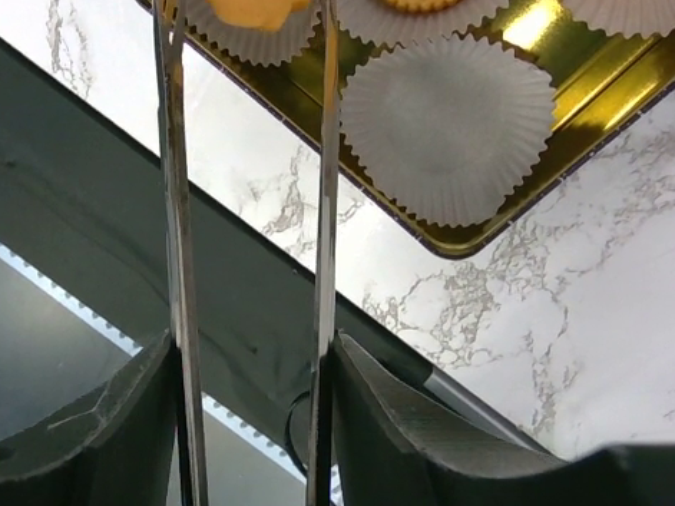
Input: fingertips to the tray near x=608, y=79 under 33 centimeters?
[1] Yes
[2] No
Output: [1] Yes
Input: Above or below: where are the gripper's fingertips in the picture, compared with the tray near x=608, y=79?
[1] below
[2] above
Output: [1] below
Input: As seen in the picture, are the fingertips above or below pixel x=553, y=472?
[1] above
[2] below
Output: [1] above
